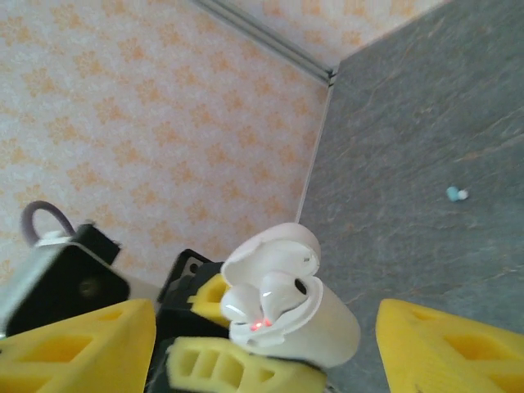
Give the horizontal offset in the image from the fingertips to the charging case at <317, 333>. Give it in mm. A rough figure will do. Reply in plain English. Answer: That's 16 mm to the right.
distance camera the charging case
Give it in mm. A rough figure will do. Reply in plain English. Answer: Around 98 mm.
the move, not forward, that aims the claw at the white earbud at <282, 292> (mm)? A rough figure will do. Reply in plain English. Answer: Go 5 mm to the right and 1 mm up.
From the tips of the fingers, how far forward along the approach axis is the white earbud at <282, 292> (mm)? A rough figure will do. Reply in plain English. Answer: Roughly 8 mm ahead of the tips.
